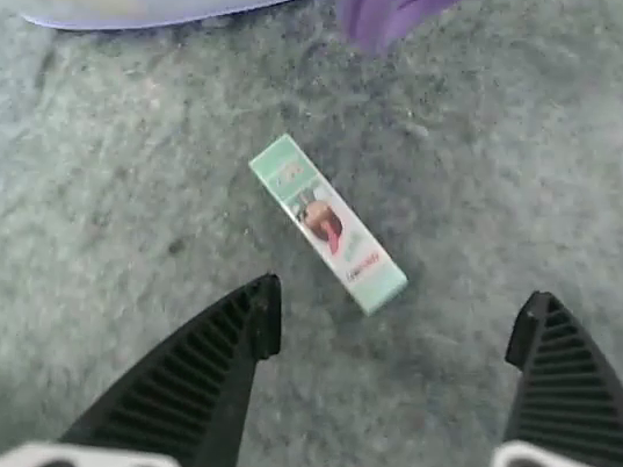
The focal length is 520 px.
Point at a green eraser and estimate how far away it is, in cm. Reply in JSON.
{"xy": [334, 231], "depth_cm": 16.8}
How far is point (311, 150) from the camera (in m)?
0.19
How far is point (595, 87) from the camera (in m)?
0.18
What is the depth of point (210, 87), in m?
0.20
